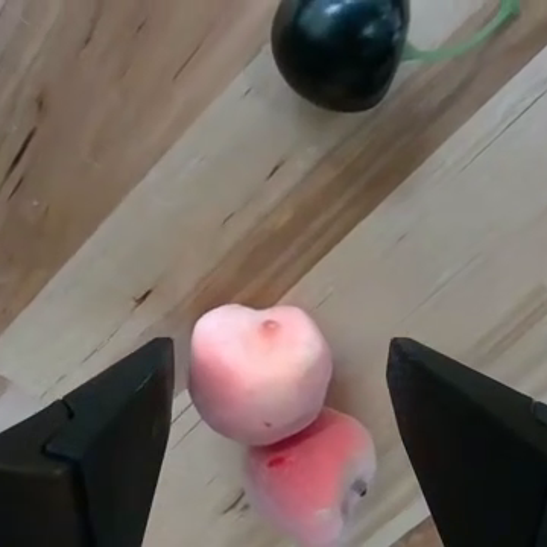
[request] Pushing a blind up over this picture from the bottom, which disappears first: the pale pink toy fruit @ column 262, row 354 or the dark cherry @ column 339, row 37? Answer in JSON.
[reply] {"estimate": "the pale pink toy fruit"}
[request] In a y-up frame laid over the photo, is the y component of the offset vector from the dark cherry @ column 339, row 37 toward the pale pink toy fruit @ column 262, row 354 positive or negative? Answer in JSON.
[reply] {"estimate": "negative"}
